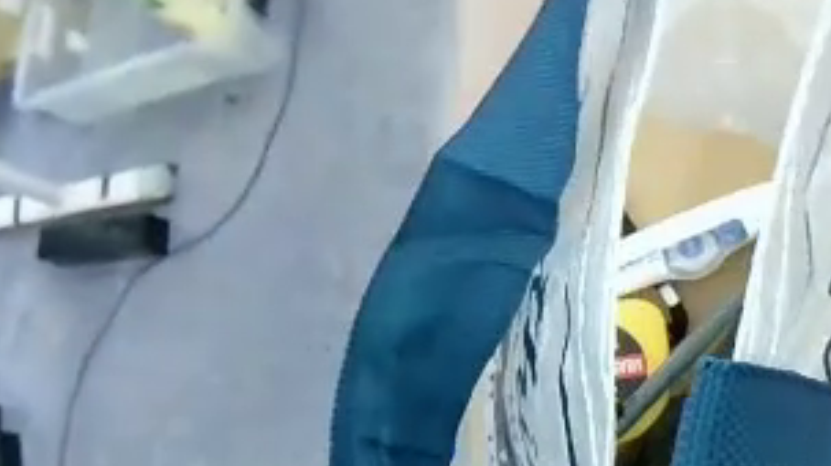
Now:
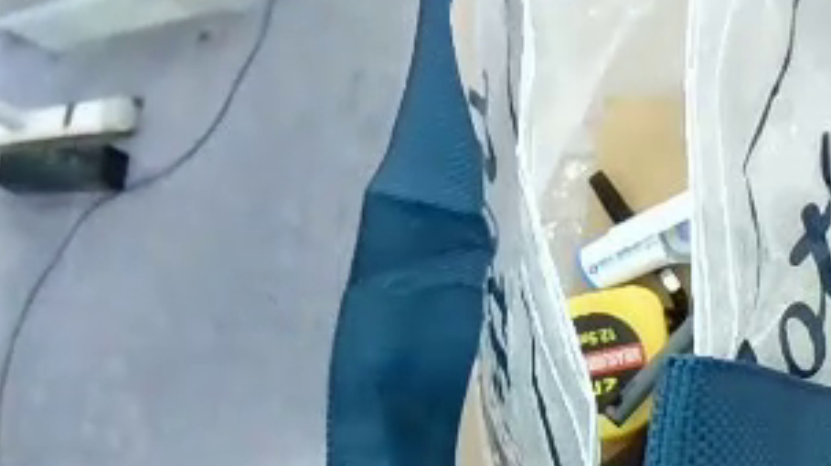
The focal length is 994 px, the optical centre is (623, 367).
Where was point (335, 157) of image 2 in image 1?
[370, 207]
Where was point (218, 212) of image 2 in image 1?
[260, 269]
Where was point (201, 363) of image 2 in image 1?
[257, 416]
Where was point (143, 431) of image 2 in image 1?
out of view
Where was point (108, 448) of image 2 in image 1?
out of view
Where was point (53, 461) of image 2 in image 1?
out of view
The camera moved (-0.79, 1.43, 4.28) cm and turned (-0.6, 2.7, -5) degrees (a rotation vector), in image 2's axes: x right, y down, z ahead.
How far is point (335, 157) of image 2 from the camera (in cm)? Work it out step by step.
Same point in image 1: (370, 207)
Lens distortion: too large to triangulate
Depth by eye: about 142.5 cm
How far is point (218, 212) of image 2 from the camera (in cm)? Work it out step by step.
Same point in image 1: (260, 269)
Lens distortion: too large to triangulate
Depth by eye: about 146.7 cm
